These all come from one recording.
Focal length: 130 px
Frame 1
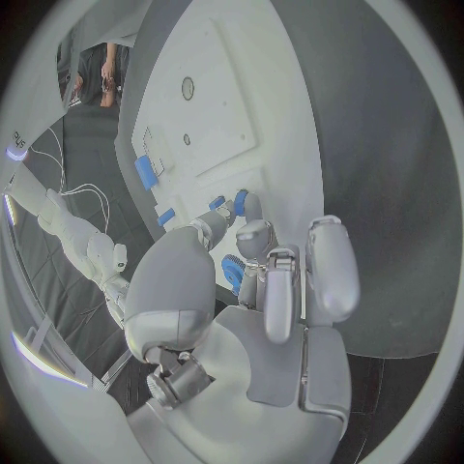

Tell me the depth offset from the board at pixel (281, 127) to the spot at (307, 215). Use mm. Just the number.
24
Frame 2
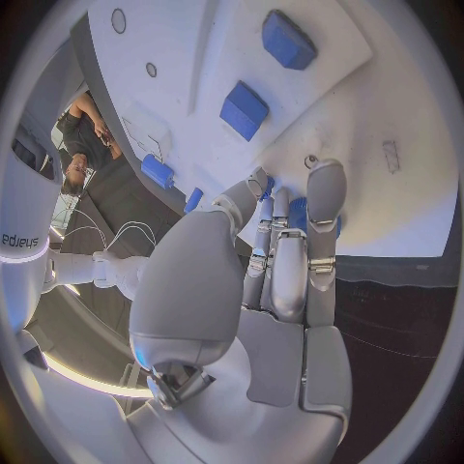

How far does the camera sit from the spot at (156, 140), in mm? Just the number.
124
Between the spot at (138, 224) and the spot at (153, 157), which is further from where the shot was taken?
spot at (138, 224)
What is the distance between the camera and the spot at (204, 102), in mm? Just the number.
79
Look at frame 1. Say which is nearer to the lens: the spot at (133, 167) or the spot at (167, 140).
spot at (167, 140)
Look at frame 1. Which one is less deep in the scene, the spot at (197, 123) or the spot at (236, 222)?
spot at (197, 123)
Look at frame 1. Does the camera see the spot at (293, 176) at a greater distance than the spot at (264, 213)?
No.
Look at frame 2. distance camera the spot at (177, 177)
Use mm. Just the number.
238
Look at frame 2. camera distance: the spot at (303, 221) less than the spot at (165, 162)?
Yes.
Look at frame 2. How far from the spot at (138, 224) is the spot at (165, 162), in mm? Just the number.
1176
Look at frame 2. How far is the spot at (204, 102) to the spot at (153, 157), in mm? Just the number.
181
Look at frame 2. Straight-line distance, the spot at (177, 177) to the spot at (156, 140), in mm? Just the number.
116
